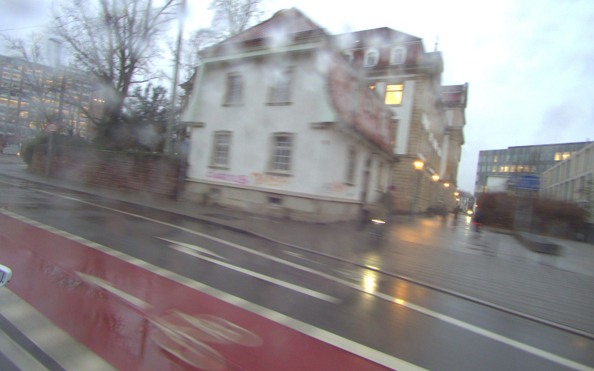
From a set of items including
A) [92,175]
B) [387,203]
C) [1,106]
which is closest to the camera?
[387,203]

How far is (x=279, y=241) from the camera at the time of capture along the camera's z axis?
9175mm

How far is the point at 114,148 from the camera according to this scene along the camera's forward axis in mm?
22139

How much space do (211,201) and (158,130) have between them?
11358mm

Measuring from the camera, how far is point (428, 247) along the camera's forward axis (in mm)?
10504

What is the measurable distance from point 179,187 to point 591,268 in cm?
1815

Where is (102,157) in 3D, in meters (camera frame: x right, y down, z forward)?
(-13.21, -2.33, 20.55)

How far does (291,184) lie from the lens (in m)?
14.1

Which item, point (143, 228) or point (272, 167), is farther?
point (272, 167)

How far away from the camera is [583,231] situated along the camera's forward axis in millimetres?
27327

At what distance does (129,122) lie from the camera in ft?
74.1

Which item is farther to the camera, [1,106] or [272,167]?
[1,106]

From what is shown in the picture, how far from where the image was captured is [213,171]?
1662 cm

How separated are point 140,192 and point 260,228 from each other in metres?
11.2

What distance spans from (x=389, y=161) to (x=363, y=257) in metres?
15.3

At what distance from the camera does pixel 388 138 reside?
73.0ft

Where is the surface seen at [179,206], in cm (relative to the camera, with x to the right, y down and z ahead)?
(-549, 59, 1407)

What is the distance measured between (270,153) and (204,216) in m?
4.57

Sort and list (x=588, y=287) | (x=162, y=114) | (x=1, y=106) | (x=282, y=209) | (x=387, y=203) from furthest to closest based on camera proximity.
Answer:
(x=162, y=114), (x=1, y=106), (x=282, y=209), (x=387, y=203), (x=588, y=287)

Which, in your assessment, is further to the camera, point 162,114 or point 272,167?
point 162,114

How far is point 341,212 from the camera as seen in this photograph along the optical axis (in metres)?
15.2

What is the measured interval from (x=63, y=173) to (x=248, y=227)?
2065 centimetres

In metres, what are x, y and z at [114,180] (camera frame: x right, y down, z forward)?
(-11.86, -0.84, 19.75)
